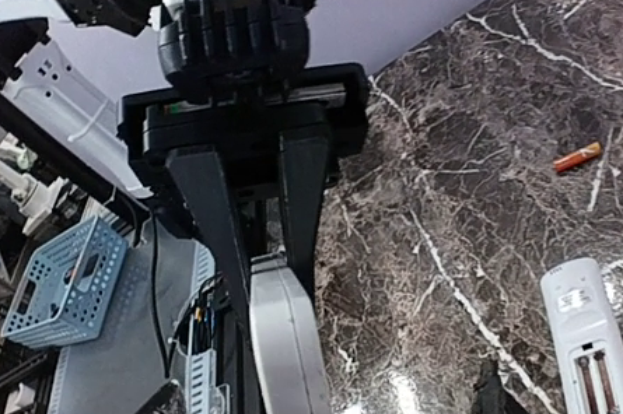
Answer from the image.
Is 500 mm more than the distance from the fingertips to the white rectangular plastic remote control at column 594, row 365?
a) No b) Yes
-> b
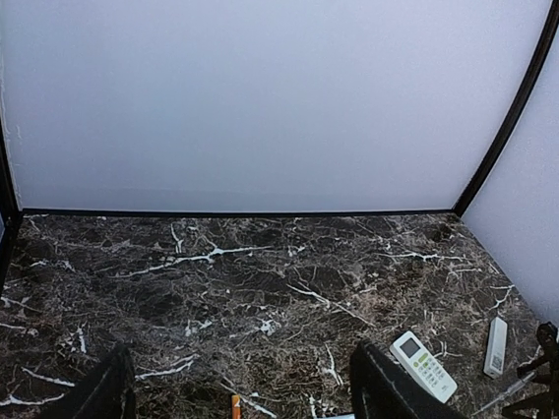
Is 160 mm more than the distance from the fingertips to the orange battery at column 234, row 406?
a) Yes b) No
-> b
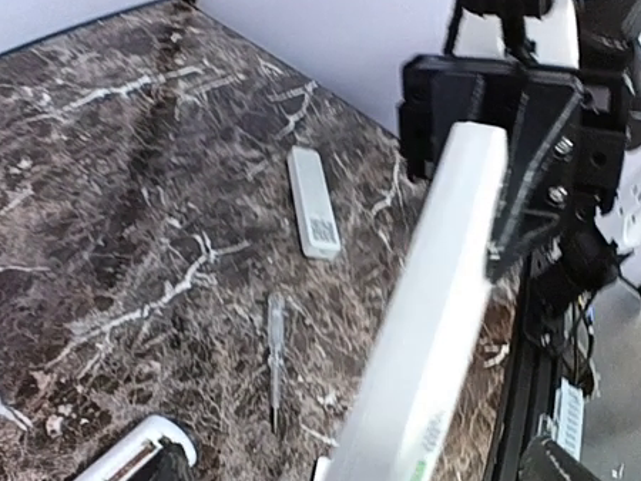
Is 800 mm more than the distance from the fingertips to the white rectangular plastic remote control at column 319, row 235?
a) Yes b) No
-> a
